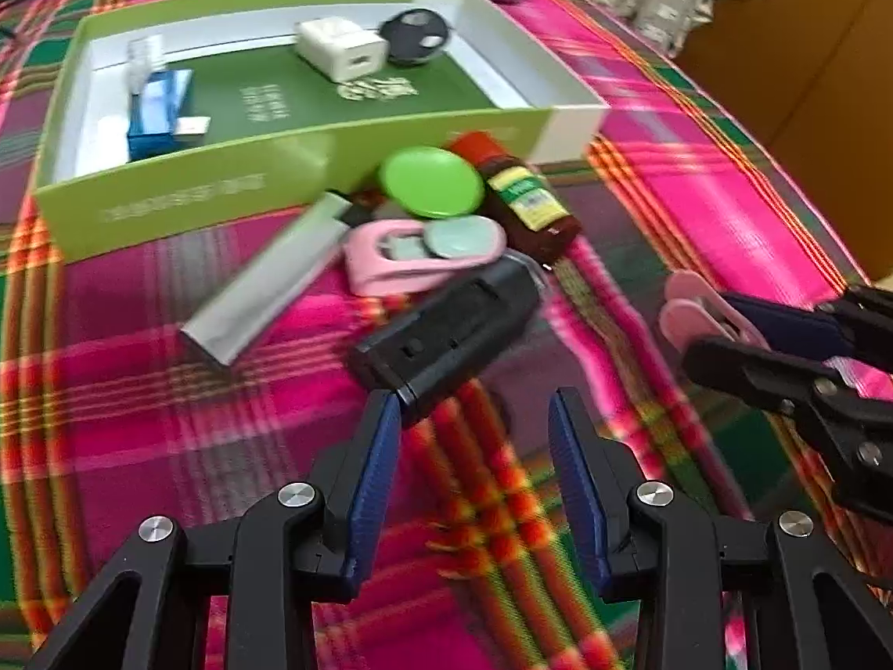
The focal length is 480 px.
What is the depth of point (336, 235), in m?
0.156
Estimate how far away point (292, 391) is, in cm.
12.9
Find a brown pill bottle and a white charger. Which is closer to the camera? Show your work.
Brown pill bottle: at (541, 228), depth ≈ 15.9 cm
White charger: at (345, 51), depth ≈ 21.2 cm
Compare the depths: 15.9 < 21.2
Closer: brown pill bottle
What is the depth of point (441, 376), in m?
0.126
